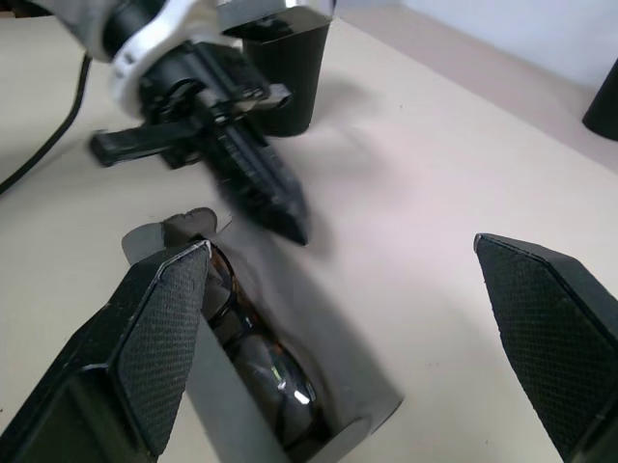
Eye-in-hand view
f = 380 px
camera depth of the surface at x=529, y=279 = 7.8cm
camera depth of the surface at x=123, y=430 = 6.1cm
camera depth of the surface at x=316, y=338 = 19.6cm
camera depth of the surface at x=345, y=298 = 21.5cm
